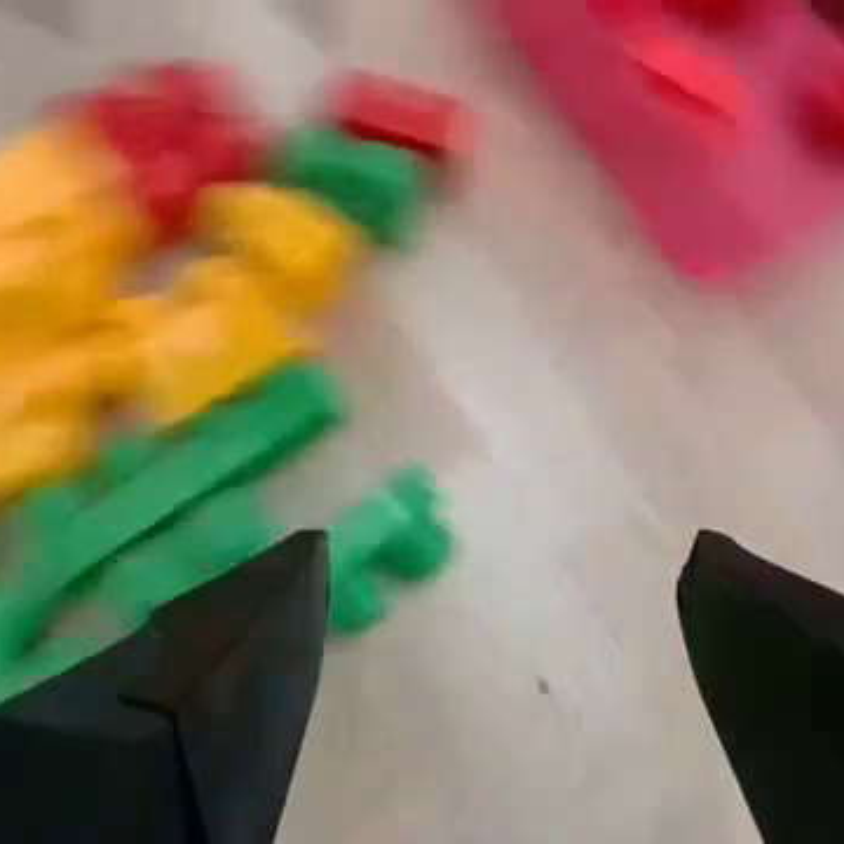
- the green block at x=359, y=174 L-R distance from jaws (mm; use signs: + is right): -44
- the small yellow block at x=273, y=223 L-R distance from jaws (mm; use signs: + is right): -78
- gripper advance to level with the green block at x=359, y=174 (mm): 228
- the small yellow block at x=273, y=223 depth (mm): 303
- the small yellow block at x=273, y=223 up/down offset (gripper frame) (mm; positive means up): 25
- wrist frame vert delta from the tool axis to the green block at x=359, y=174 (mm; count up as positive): 44
